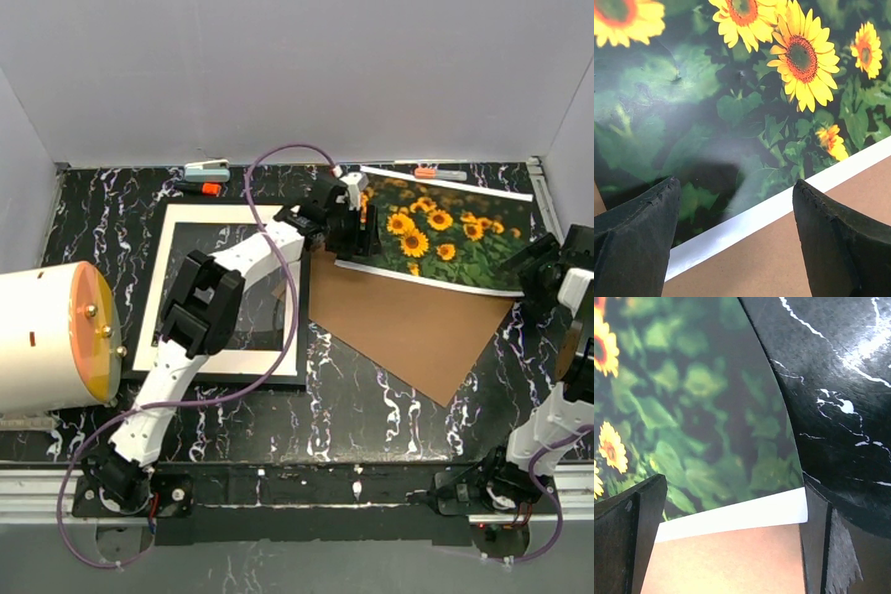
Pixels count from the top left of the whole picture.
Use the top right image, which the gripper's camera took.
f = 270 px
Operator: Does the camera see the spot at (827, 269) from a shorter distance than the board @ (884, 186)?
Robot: Yes.
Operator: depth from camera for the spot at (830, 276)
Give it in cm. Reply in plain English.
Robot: 8.9 cm, roughly.
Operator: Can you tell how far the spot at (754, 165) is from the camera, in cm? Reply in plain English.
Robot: Roughly 17.7 cm.
